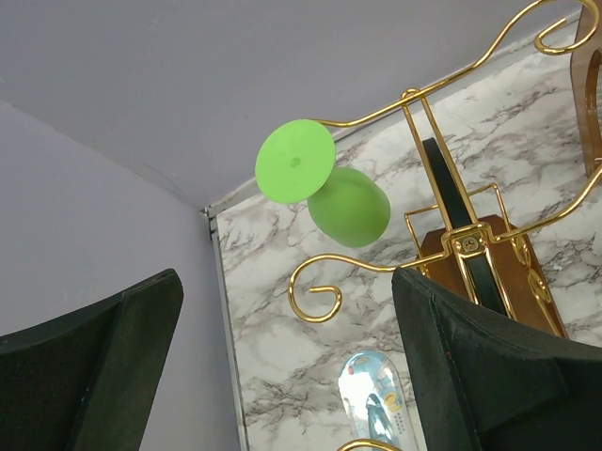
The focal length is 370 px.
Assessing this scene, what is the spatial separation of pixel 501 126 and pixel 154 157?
538 mm

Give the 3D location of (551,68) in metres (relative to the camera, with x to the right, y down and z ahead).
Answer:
(0.353, -0.232, 0.520)

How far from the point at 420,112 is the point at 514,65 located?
147 millimetres

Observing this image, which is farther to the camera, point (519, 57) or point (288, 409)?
point (519, 57)

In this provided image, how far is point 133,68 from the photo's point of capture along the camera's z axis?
1.541 feet

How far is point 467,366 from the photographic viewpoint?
85mm

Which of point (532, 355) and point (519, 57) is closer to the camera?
point (532, 355)

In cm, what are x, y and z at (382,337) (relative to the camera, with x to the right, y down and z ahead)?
(10.4, 14.4, 49.3)

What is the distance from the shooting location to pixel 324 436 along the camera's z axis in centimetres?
48.0

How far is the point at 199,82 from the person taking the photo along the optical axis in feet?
1.684

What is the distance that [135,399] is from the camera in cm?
10.8

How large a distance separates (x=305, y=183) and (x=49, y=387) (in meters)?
0.241

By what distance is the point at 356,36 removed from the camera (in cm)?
50.7

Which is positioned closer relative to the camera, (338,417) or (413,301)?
(413,301)

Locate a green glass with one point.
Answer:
(348, 209)

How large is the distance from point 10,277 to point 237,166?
388mm

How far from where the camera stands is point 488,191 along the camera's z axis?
0.498 m

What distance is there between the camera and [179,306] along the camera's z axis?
14.6cm
